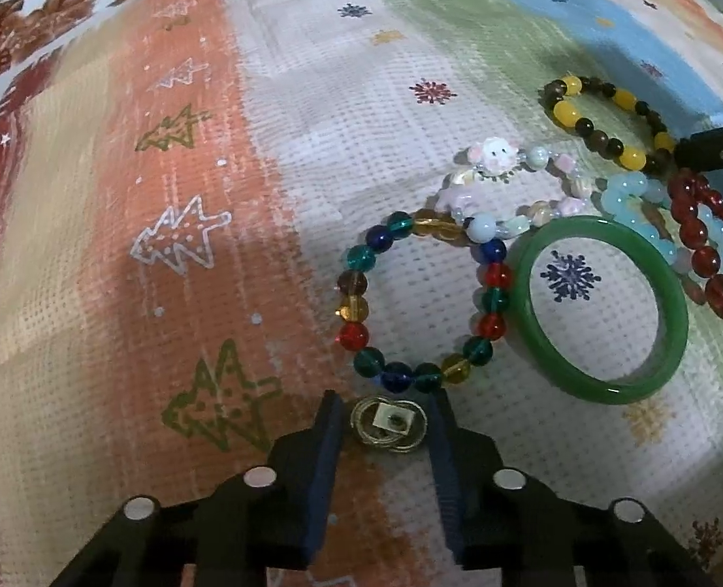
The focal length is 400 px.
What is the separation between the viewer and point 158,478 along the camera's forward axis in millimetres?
109

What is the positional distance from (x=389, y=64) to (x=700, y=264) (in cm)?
18.6

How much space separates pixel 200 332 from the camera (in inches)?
5.22

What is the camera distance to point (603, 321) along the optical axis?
12.6cm

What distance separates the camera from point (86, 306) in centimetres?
14.1

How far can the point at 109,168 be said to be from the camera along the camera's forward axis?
0.18m

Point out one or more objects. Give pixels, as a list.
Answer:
- small gold ring (388, 426)
- green bangle (606, 311)
- pastel charm bracelet (514, 187)
- multicoloured bead bracelet (423, 295)
- dark red bead bracelet (717, 249)
- pale blue bead bracelet (638, 222)

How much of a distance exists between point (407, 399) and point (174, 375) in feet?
0.26

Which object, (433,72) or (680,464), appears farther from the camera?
(433,72)

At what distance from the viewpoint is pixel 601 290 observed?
13.2cm

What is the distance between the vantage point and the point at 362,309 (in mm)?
133

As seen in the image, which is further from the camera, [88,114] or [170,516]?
[88,114]

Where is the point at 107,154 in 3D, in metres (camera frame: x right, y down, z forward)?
(-0.143, -0.079, 0.183)

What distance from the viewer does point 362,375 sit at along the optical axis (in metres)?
0.12

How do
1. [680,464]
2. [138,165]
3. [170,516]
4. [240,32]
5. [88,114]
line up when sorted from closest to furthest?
[170,516], [680,464], [138,165], [88,114], [240,32]

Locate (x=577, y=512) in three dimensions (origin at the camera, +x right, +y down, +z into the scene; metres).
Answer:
(0.041, 0.042, 0.060)

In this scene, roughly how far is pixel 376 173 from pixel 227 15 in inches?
8.74

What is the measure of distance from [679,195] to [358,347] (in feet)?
0.51
